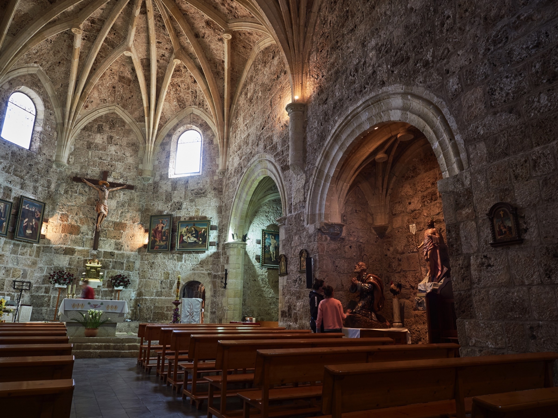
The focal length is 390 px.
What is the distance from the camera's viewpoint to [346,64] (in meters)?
7.86

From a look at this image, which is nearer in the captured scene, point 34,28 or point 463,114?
point 463,114

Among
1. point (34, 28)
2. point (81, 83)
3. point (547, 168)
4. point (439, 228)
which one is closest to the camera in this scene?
point (547, 168)

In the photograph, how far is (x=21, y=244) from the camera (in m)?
12.3

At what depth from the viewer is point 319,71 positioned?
887 centimetres

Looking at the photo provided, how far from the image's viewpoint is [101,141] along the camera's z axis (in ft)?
50.0

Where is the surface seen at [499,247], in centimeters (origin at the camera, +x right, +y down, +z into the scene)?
(250, 44, 443)

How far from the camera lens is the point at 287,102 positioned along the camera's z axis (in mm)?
10195

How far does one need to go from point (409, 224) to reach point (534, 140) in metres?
5.01

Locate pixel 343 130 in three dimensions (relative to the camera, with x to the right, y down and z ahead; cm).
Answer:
(128, -156, 775)

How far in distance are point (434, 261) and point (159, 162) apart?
38.2ft

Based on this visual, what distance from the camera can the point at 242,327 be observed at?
22.6ft

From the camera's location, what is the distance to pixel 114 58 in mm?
14492

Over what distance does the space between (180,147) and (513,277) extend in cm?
1379

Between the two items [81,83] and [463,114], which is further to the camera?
[81,83]

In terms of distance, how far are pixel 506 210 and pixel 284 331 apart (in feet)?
11.4

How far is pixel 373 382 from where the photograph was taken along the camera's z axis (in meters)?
2.36

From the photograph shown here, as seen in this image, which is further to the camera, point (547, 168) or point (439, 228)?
point (439, 228)

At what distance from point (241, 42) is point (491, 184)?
1080cm

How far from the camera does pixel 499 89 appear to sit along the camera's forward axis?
4.64 m

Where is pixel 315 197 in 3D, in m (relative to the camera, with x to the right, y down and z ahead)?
(0.80, -0.25, 8.48)

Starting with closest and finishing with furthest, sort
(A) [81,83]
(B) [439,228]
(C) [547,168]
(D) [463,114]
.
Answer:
(C) [547,168] → (D) [463,114] → (B) [439,228] → (A) [81,83]

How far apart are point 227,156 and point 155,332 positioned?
8.64 m
